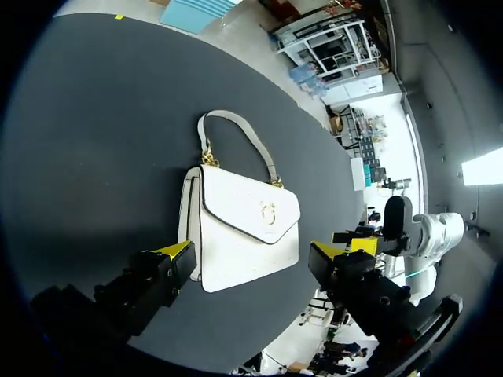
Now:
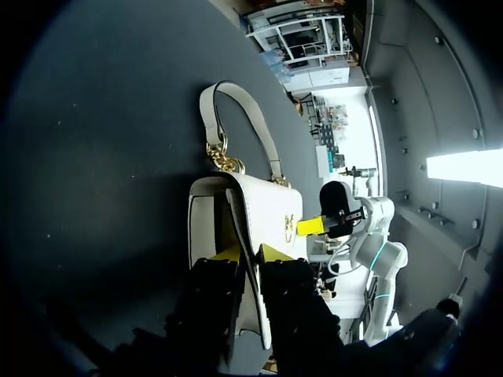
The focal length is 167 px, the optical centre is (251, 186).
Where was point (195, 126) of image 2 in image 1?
[195, 141]
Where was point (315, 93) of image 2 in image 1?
[353, 104]
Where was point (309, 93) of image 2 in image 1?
[347, 106]
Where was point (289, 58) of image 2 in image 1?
[323, 71]
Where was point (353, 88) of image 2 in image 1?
[388, 96]
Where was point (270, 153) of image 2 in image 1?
[266, 159]
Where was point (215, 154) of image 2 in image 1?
[205, 157]
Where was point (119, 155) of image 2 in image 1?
[148, 156]
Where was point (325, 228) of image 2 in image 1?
moved
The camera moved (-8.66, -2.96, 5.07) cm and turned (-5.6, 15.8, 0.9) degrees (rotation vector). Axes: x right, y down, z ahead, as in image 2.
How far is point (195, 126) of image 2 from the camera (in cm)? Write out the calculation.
Same point in image 1: (195, 141)
Lens distortion: too large to triangulate
Depth: about 13.1 cm
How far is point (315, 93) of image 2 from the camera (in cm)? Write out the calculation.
Same point in image 1: (353, 104)
Lens distortion: too large to triangulate
Depth: about 467.0 cm
